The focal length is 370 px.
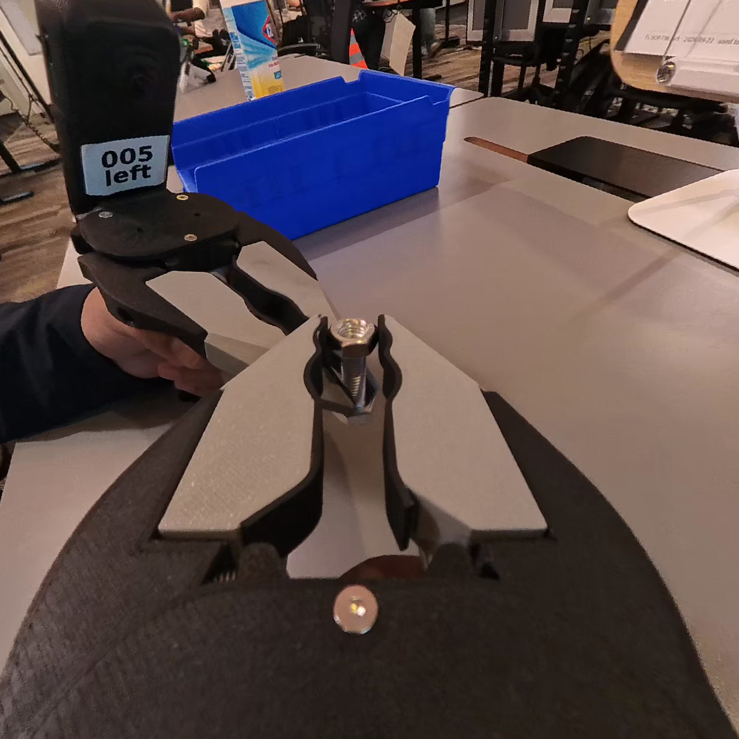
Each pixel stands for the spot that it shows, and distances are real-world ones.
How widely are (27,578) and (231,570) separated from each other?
0.226 metres

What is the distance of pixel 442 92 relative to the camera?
39.0 centimetres

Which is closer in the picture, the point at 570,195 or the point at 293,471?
the point at 293,471

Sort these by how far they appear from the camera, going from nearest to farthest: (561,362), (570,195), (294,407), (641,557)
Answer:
(641,557)
(294,407)
(561,362)
(570,195)

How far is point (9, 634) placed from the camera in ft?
0.596

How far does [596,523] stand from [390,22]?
477.0 centimetres

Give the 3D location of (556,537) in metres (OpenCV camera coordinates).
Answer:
(0.031, 0.028, 0.065)

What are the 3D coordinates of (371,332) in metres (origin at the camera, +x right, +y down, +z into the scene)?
(0.000, -0.014, 0.133)

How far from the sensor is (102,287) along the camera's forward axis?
14.5 cm

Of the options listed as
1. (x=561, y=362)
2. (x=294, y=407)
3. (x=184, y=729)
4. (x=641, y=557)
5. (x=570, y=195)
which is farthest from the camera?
(x=570, y=195)

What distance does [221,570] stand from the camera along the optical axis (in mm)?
61

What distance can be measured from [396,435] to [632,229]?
0.382 metres

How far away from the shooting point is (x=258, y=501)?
6.8cm

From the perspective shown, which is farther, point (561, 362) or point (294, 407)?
point (561, 362)

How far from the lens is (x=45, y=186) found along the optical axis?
3222 mm

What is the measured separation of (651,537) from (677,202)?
340mm

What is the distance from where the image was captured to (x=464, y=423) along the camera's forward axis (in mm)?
86

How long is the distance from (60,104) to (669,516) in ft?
1.045

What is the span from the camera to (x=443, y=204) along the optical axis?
0.427 m

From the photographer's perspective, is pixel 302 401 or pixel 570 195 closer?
pixel 302 401

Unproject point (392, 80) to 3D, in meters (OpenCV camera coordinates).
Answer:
(0.027, -0.366, 0.455)

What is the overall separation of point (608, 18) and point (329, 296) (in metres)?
0.776

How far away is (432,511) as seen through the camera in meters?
0.068
